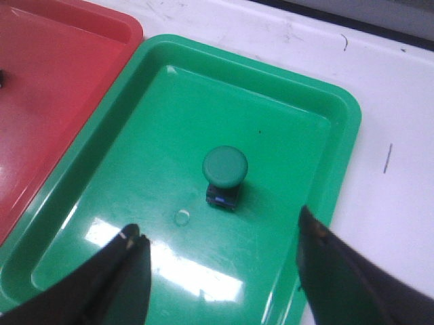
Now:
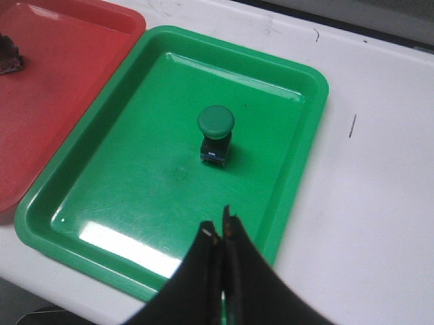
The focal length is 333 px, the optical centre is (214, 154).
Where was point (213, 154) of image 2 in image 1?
[222, 200]
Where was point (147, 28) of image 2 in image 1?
[145, 37]
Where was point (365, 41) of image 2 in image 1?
[403, 50]
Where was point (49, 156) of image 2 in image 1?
[28, 200]
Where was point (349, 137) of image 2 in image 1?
[384, 172]
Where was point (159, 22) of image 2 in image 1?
[159, 27]
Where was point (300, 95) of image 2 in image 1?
[326, 120]
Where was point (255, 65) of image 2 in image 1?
[272, 83]
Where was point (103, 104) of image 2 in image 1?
[92, 134]
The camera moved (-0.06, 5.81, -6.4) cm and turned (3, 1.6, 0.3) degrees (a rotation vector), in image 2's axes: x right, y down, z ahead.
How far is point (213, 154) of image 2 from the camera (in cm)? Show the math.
In image 1: (222, 200)
Lens distortion: small
Corrected for the turn = (222, 200) rotated by (-3, -1.6, -0.3) degrees = (213, 218)
Parallax in y = 218 - 154 = 64 px
Pixels from centre = 218 - 154 = 64 px
Depth = (focal length * move down - pixels from centre * move ahead) / parallax = (333 * 5.81 - 64 * (-6.4)) / 64 = (1934.73 - (-409.6)) / 64 = 2344.33 / 64 = 36.6 cm
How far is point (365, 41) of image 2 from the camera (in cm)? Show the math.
In image 1: (403, 50)
Lens distortion: small
Corrected for the turn = (403, 50) rotated by (-3, -1.6, -0.3) degrees = (388, 69)
Parallax in y = 69 - 41 = 28 px
Pixels from centre = 69 - 154 = -85 px
Depth = (focal length * move down - pixels from centre * move ahead) / parallax = (333 * 5.81 - (-85) * (-6.4)) / 28 = (1934.73 - 544) / 28 = 1390.73 / 28 = 49.7 cm
